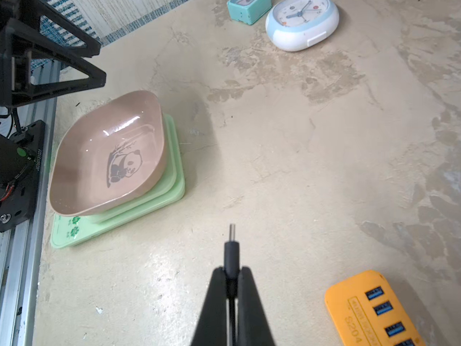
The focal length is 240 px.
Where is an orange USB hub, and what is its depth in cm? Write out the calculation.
Position in the image: (380, 322)
Opposite edges: (343, 345), (407, 314)
Size in pixels = √((407 - 343)² + (345 - 314)²) = 71 px
True size ≈ 5.0 cm
Depth = focal length · true size / size in pixels = 240 · 5.0 / 71 = 16.9 cm
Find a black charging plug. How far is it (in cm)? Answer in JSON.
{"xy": [232, 251], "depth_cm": 9.5}
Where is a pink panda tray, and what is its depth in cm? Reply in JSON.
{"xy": [113, 158], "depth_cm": 32.3}
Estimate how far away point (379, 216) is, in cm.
23.7
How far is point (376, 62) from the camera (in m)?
0.331
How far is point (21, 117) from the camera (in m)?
0.515
